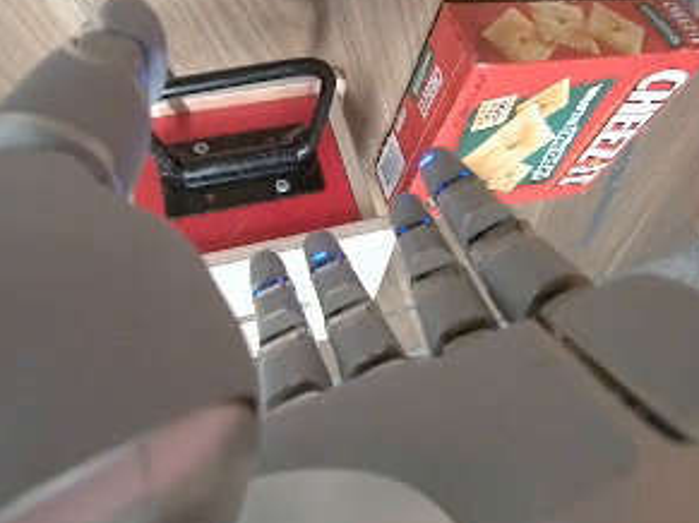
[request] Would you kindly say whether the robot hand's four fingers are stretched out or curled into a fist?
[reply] The four fingers are stretched out.
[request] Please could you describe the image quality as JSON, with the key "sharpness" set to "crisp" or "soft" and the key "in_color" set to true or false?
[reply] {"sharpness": "soft", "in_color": true}
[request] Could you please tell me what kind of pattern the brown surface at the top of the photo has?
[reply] Wood grain
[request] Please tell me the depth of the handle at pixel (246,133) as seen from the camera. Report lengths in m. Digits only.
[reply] 0.301
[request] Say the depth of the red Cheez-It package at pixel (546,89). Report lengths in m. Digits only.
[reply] 0.330
